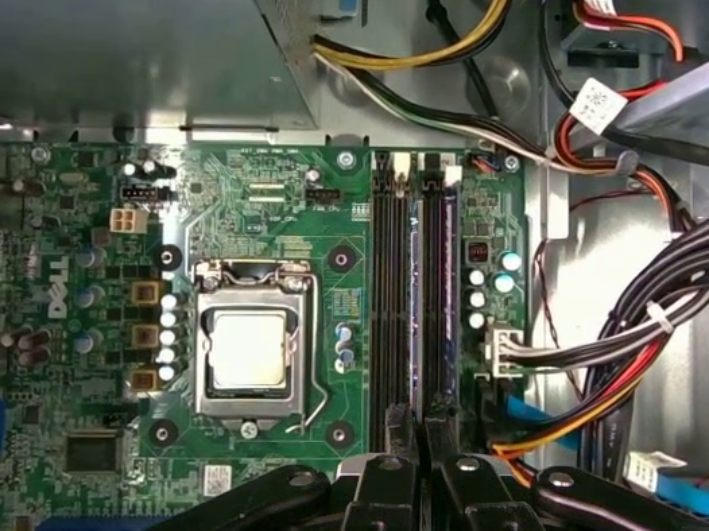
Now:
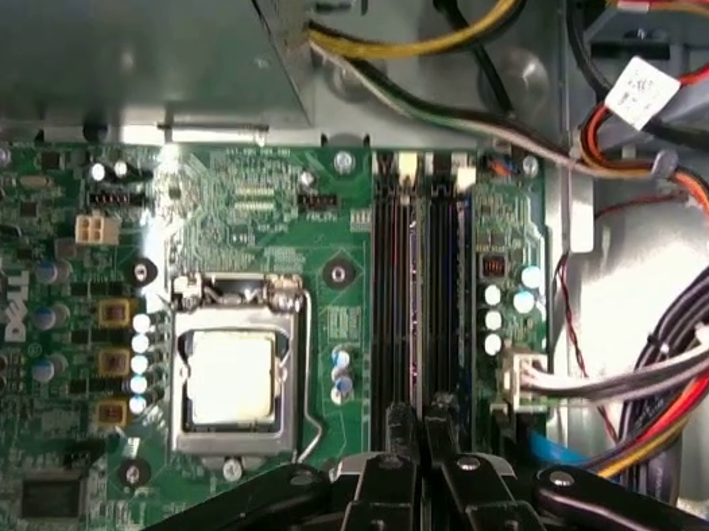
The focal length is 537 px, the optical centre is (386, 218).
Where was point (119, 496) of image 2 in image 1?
[150, 453]
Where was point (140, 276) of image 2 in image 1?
[167, 261]
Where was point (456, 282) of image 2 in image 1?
[444, 266]
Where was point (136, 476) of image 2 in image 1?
[165, 436]
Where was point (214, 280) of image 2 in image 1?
[232, 265]
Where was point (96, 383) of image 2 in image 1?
[129, 354]
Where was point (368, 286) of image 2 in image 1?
[368, 270]
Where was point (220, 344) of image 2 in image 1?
[237, 320]
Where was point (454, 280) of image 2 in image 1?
[443, 265]
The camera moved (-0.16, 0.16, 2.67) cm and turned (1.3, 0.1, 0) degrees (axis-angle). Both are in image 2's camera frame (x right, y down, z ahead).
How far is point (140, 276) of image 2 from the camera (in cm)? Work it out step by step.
Same point in image 1: (167, 261)
Lens distortion: small
Without the rotation = (167, 261) rotated by (-1.3, -0.1, 0) degrees = (165, 273)
Parallax in x = 165 - 140 = 25 px
Pixels from centre = 165 - 386 = -221 px
Depth = (focal length × move right - pixels from centre × move ahead) / parallax = (537 × (-0.16) - (-221) × 2.67) / 25 = (-85.92 - (-590.07)) / 25 = 504.15 / 25 = 20.2 cm
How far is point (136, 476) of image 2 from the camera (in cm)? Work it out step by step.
Same point in image 1: (165, 436)
Lens distortion: small
Without the rotation = (165, 436) rotated by (-1.3, -0.1, 0) degrees = (162, 450)
Parallax in x = 162 - 136 = 26 px
Pixels from centre = 162 - 386 = -224 px
Depth = (focal length × move right - pixels from centre × move ahead) / parallax = (537 × (-0.16) - (-224) × 2.67) / 26 = (-85.92 - (-598.08)) / 26 = 512.16 / 26 = 19.7 cm
